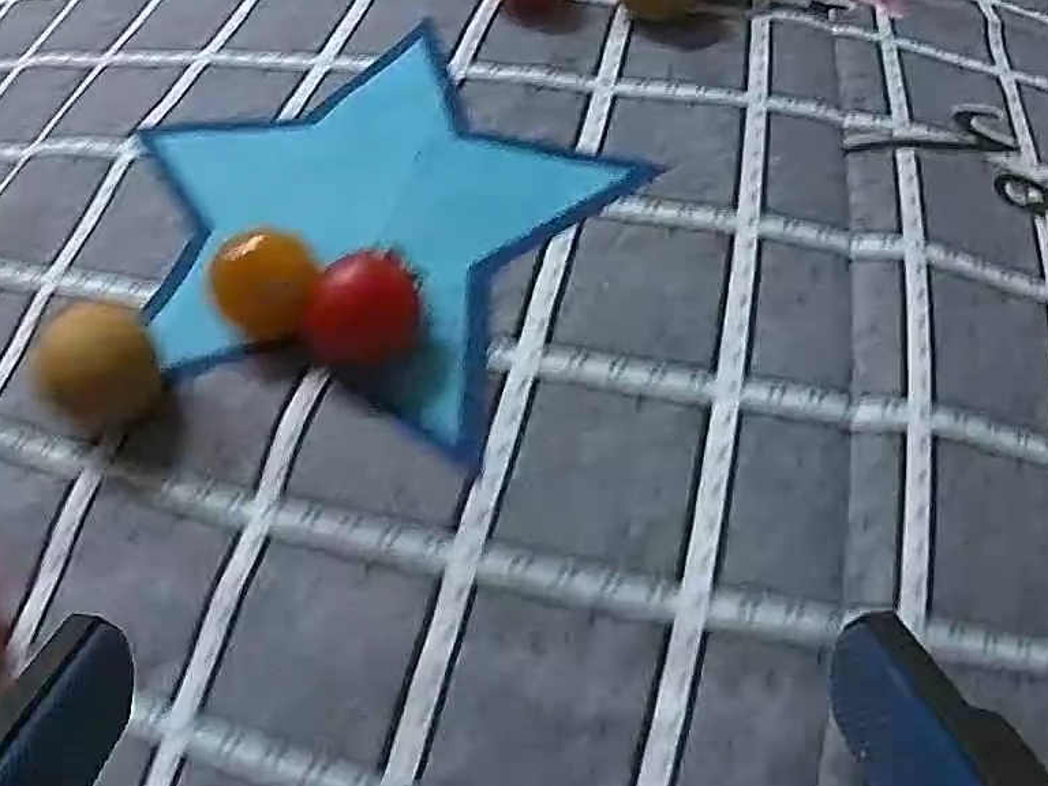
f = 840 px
**Which image direction, right or left, takes a centred tool away from the tomatoes?**
right

**If an object sitting exactly at the photo's centre swapped places with the tomatoes, which way would that object move, left or right?**
left

